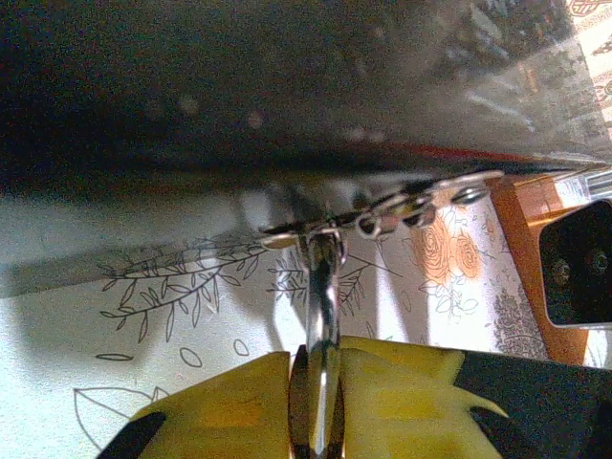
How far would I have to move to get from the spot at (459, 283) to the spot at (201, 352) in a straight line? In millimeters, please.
160 millimeters.
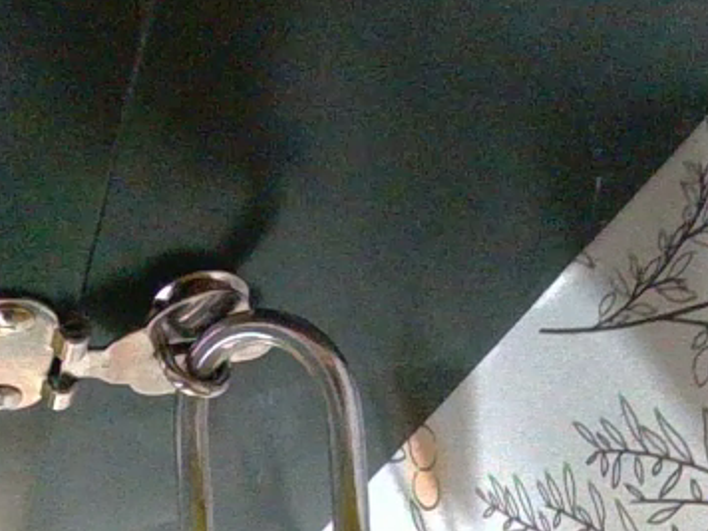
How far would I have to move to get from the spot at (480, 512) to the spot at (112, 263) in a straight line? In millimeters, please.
84 millimeters.
